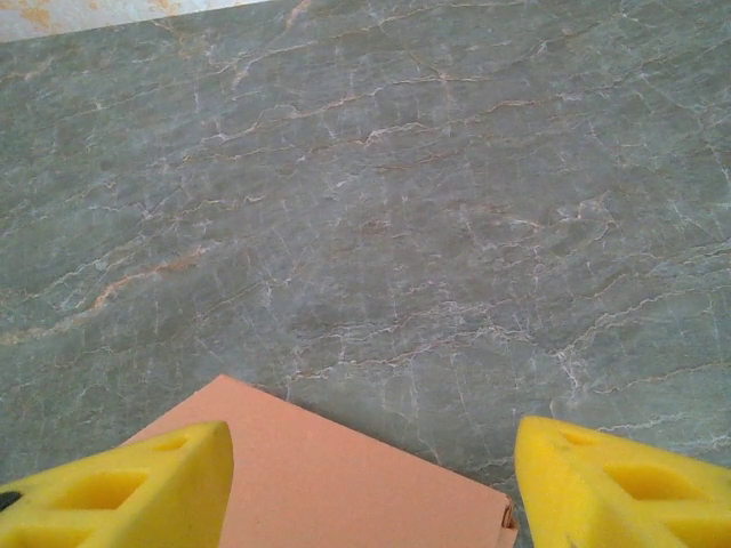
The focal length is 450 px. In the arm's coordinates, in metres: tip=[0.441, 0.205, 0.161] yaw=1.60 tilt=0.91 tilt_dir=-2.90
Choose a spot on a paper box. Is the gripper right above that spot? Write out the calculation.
Paper box: at (315, 484)
Where the gripper would land: (446, 457)
Error right in the image ≈ -0.049 m
Error up in the image ≈ -0.011 m
Image right, in the arm's axes = (cos(yaw), sin(yaw)) = (cos(1.60), sin(1.60)) = (-0.029, 1.000)
Image up, in the arm's axes = (-sin(yaw), cos(yaw)) = (-1.000, -0.029)
Move = error right × image right + error up × image up = -0.049 × (-0.029, 1.000) + (-0.011) × (-1.000, -0.029) = (0.012, -0.049) m
Goal = tip + move = (0.441, 0.205) + (0.012, -0.049) = (0.453, 0.156) m
Length of the move = √(0.012² + (-0.049)²) = 0.050 m
Lined up (within 0.02 m)? 0.050 ≥ 0.02, so no
